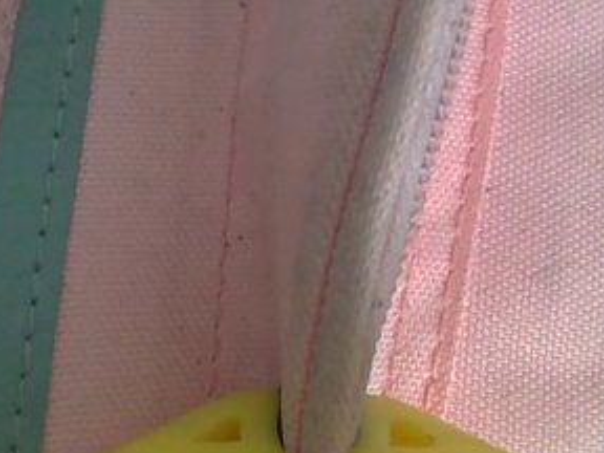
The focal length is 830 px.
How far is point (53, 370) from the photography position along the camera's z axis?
0.098 meters

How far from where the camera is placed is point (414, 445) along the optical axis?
0.267 ft

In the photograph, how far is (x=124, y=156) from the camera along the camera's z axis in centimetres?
9.8

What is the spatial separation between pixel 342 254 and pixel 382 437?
0.021 metres

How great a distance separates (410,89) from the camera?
0.239 ft

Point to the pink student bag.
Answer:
[592, 154]

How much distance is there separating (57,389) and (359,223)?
0.047m

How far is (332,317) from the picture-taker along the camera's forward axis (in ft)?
0.241

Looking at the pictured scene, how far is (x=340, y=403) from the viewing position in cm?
7.6

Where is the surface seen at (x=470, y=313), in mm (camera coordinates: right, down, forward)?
(19, 10, 94)

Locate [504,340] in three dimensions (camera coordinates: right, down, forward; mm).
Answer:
(23, 13, 95)

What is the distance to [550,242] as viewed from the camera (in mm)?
97

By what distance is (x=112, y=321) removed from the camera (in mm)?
98
